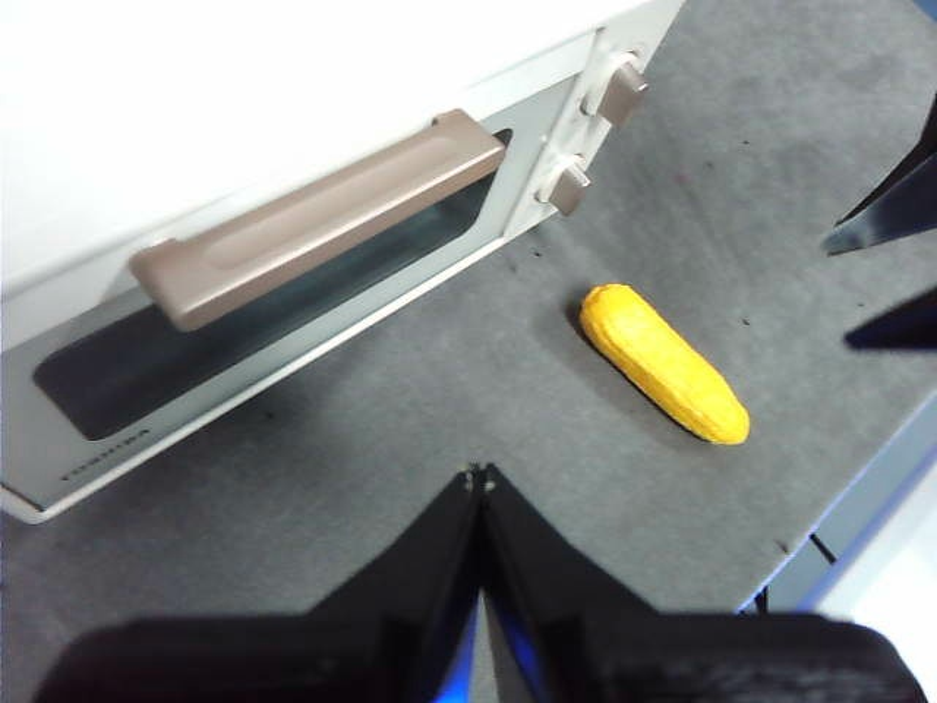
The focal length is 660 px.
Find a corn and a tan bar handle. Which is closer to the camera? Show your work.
Corn: at (622, 325), depth ≈ 43.5 cm
Tan bar handle: at (202, 277), depth ≈ 20.2 cm
Comparison: 20.2 < 43.5
Closer: tan bar handle
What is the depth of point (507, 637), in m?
0.096
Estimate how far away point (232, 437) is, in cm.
37.3
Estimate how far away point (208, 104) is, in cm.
21.9
